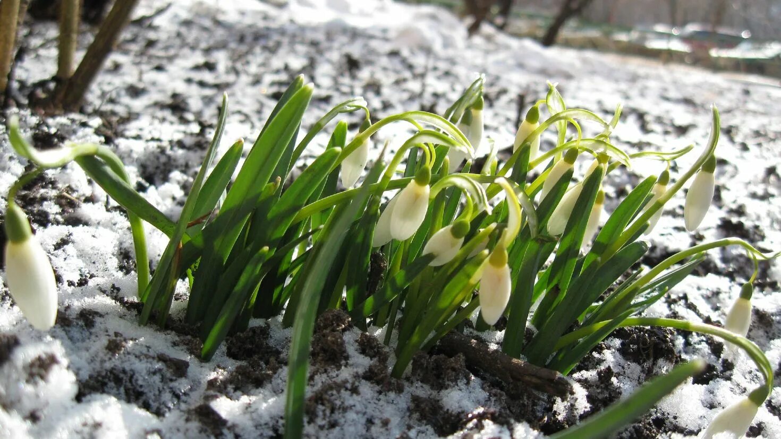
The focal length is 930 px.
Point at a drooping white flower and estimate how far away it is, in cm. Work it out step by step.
Position in the image: (699, 195)
Endpoints: (689, 231), (712, 156)
Size in the image = √((712 - 689)² + (231 - 156)²) = 78 px
Real size ≈ 2.3 cm
Distance = focal length × real size / size in the image = 930 × 2.3 / 78 = 27.4 cm
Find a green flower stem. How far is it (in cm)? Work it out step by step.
Position in the image: (691, 328)
Endpoints: (558, 339), (766, 358)
Size in the image = √((766 - 558)² + (358 - 339)²) = 209 px
Real size ≈ 5.5 cm
Distance = focal length × real size / size in the image = 930 × 5.5 / 209 = 24.5 cm
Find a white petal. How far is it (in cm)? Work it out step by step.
Position in the image: (31, 282)
Endpoints: (19, 242), (46, 330)
Size in the image = √((46 - 19)² + (330 - 242)²) = 92 px
Real size ≈ 2.2 cm
Distance = focal length × real size / size in the image = 930 × 2.2 / 92 = 22.2 cm
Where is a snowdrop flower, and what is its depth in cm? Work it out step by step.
Position in the image: (494, 285)
Endpoints: (490, 324), (500, 243)
Size in the image = √((500 - 490)² + (324 - 243)²) = 82 px
Real size ≈ 2.1 cm
Distance = focal length × real size / size in the image = 930 × 2.1 / 82 = 23.8 cm
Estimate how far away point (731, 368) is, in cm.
33.1
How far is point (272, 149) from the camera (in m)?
0.263
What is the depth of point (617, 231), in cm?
29.1
